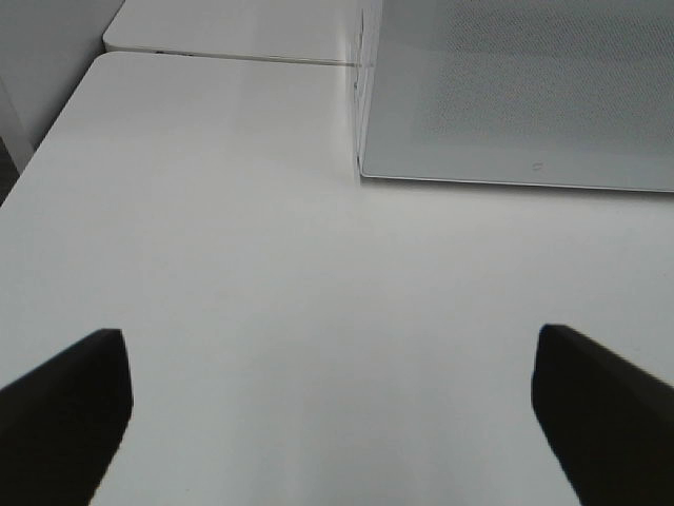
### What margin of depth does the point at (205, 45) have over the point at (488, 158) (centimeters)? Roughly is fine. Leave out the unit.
21

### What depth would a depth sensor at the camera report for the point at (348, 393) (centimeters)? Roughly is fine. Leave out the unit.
38

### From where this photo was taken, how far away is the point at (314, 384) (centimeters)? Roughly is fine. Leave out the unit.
39

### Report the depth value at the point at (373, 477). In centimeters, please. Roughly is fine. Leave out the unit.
34

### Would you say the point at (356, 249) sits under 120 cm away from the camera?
yes

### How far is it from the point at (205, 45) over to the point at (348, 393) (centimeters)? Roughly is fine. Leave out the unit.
53

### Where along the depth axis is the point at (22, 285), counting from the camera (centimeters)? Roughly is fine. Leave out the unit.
44

